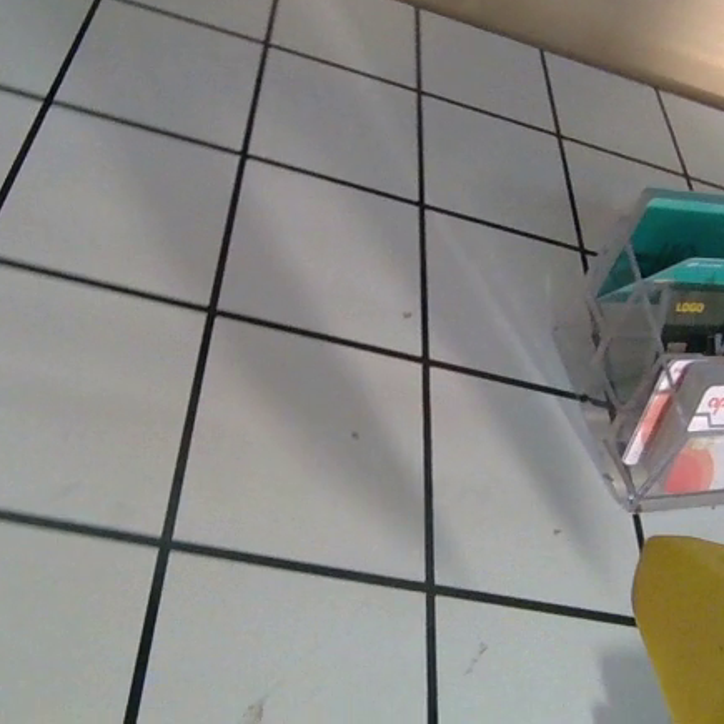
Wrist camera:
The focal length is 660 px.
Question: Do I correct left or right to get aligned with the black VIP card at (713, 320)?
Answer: The side of the gripper that the black VIP card at (713, 320) is on is the right.

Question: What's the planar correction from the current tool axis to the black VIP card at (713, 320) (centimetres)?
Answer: The in-plane displacement from the gripper axis to the black VIP card at (713, 320) amounts to 18.5 cm to the right and 5.6 cm down.

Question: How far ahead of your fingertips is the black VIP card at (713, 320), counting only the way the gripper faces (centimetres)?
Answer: Ignoring sideways offset, the black VIP card at (713, 320) is ahead of the fingertips along the tool axis by 19.8 cm.

